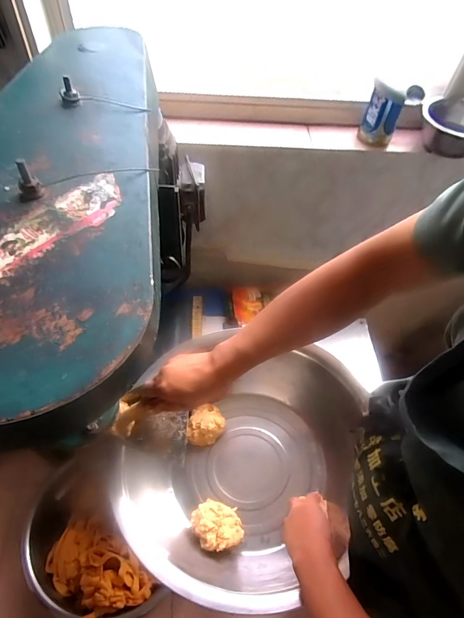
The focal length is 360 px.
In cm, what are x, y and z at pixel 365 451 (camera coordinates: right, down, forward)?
(16.3, 18.1, 41.9)

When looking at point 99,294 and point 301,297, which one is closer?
point 99,294

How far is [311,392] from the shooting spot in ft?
2.232

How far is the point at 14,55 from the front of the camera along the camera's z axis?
814 mm

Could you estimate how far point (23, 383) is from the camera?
29.2 centimetres

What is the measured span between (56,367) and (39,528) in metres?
1.185

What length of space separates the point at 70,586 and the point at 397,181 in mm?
1505

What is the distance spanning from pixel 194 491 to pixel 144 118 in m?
0.616

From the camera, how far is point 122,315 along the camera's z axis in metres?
0.350

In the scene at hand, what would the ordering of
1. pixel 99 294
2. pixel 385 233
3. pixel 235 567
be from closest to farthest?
pixel 99 294 → pixel 385 233 → pixel 235 567

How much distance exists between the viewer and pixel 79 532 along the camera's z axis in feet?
3.285

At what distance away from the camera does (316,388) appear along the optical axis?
0.673 meters

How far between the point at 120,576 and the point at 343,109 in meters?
1.424

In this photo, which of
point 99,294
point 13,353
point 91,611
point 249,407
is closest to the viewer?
point 13,353

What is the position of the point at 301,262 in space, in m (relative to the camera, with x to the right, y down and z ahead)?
(0.218, -0.118, 1.196)

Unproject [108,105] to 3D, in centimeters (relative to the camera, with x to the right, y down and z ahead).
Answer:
(-17.3, -26.5, 56.3)

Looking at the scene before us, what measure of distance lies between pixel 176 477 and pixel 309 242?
2.632ft

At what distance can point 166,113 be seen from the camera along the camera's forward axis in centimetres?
101.5

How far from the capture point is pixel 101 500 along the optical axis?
3.901ft

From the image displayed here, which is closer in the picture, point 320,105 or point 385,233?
point 385,233

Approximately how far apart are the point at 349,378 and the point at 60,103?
23.47 inches

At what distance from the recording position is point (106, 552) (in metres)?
0.965

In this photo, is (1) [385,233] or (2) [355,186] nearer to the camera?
(1) [385,233]
